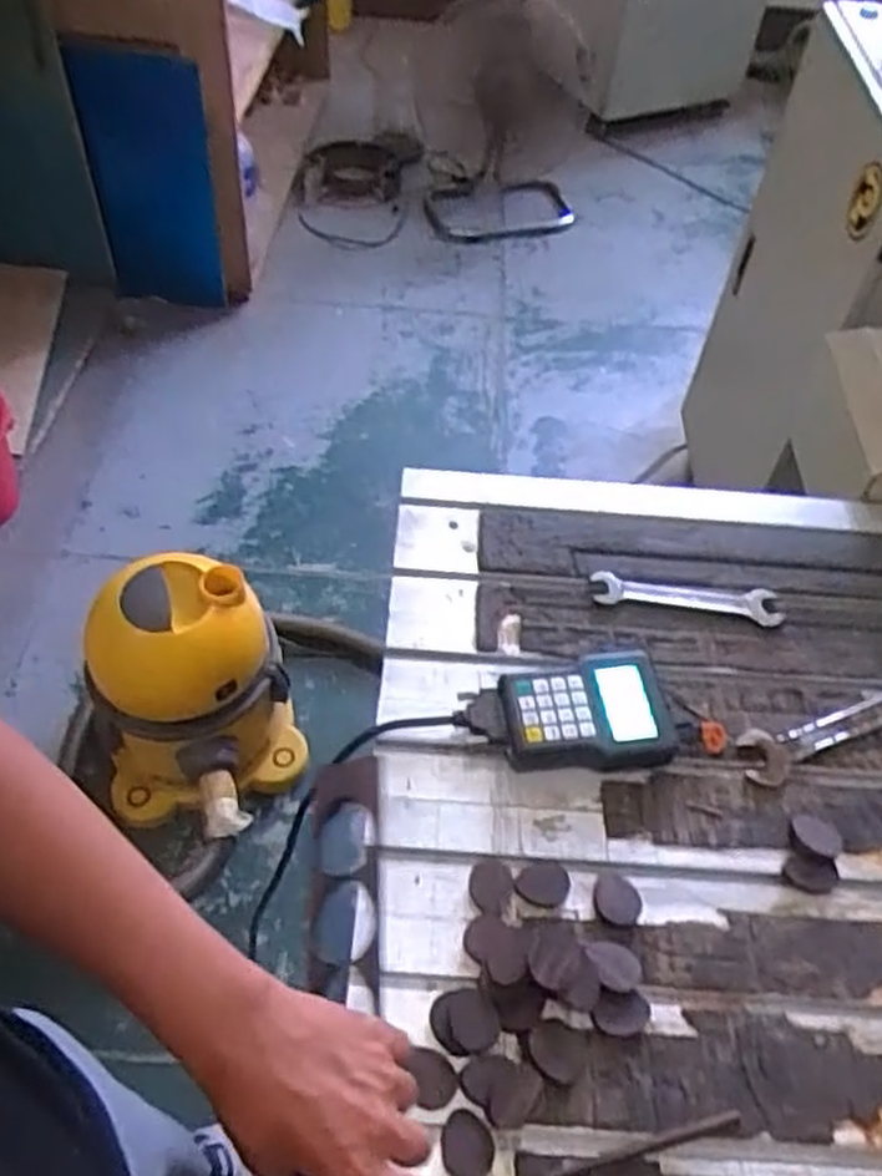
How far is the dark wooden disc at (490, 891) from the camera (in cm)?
75.2
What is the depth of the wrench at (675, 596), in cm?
93.9
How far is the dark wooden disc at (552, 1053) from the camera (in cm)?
66.9
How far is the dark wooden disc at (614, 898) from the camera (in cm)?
74.7
